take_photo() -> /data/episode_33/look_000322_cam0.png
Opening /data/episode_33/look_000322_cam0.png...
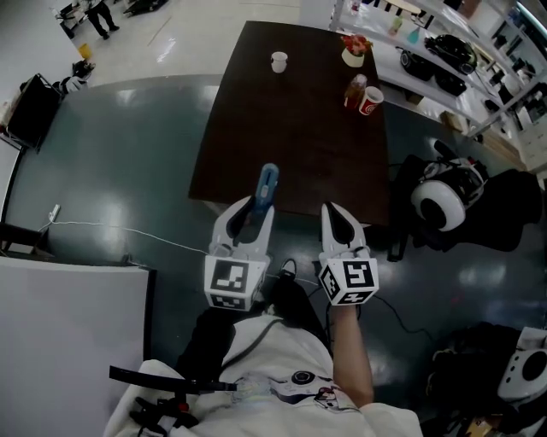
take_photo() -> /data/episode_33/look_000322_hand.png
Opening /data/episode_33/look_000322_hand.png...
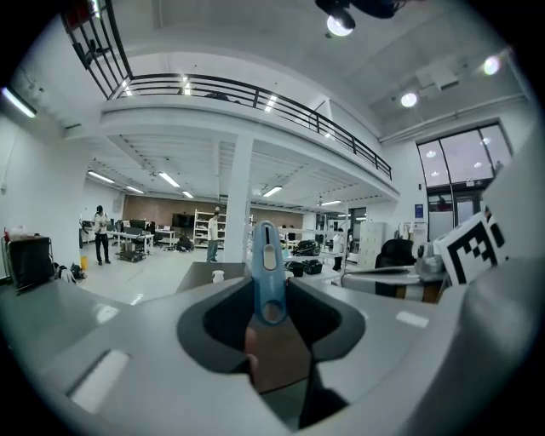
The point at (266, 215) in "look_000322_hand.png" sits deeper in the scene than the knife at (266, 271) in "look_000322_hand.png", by 17.7 ft.
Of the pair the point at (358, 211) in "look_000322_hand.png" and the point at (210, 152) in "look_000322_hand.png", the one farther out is the point at (358, 211) in "look_000322_hand.png".
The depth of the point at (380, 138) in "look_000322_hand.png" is 11.4 ft.
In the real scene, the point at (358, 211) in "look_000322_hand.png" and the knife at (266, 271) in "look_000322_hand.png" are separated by 20.6 ft, point to point.
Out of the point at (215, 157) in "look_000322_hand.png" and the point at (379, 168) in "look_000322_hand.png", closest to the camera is the point at (215, 157) in "look_000322_hand.png".
